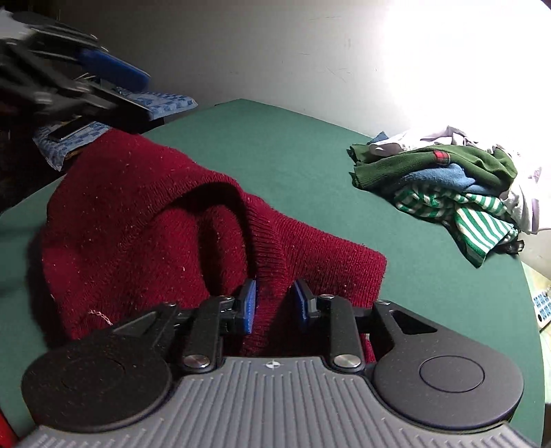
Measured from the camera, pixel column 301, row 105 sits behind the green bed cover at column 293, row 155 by 0.200 metres.
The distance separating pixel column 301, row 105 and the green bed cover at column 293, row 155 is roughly 0.285 metres.
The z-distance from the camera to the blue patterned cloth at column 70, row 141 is 0.424 metres.
